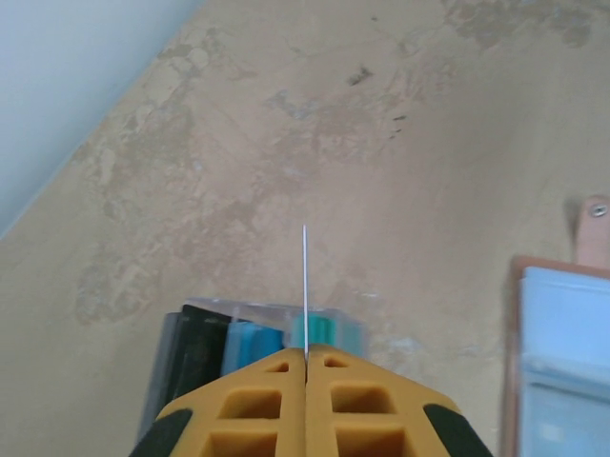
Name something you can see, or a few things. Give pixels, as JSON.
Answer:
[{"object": "thin card", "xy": [304, 276]}]

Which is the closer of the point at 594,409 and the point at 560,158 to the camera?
the point at 594,409

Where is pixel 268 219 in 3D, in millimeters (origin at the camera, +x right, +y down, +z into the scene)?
(-30, -6, 336)

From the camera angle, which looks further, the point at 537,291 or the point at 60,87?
the point at 60,87

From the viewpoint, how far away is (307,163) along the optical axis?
1.177ft

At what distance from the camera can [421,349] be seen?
0.26 m

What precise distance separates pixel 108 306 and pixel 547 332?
0.34m

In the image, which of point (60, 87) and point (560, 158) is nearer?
point (560, 158)

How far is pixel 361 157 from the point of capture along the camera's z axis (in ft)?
1.15

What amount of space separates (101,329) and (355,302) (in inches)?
8.43

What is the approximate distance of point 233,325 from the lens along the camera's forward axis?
23.1cm

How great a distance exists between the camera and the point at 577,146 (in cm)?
32.0

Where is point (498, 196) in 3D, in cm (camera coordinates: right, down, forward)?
(16.6, -2.5, 31.0)

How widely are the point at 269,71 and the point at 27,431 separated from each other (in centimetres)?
40.6

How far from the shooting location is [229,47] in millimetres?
464

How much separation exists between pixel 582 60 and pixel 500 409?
34.4 cm

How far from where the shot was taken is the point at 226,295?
0.31 meters

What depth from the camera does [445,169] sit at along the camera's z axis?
33.1cm
